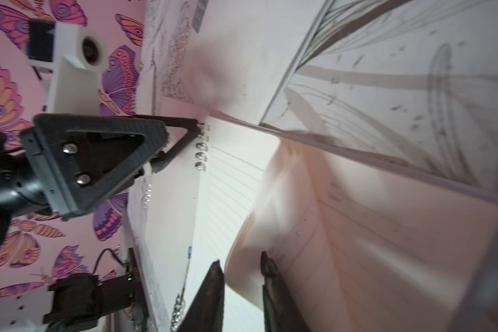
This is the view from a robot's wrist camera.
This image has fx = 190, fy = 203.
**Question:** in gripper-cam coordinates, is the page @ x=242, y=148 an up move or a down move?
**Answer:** Up

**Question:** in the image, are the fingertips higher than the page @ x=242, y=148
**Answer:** No

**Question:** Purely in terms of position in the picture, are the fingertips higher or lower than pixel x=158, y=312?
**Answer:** Higher

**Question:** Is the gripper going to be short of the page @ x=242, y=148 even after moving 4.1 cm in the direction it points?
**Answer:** Yes

